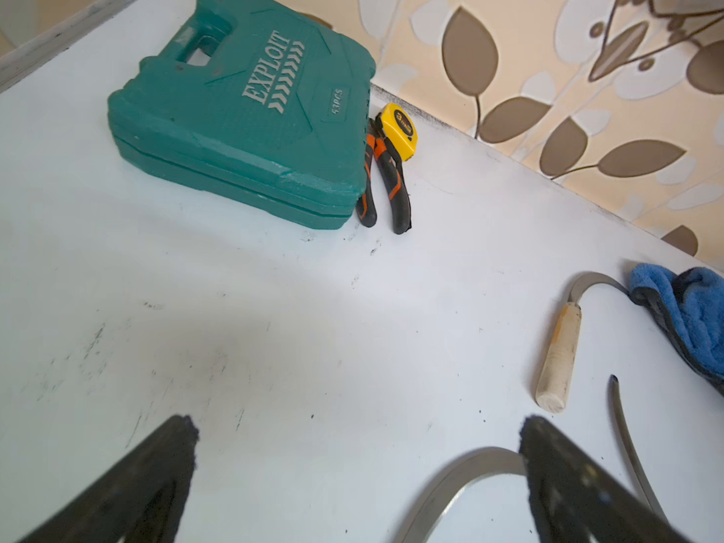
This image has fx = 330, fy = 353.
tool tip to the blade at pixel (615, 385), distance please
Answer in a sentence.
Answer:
Measured from the fingertips, the blade at pixel (615, 385) is 39.3 cm away.
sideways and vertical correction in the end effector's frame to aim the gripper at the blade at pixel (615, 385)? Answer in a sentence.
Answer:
To center the blade at pixel (615, 385) on the tool axis, the gripper moves 27.7 cm to the right and 20.1 cm down.
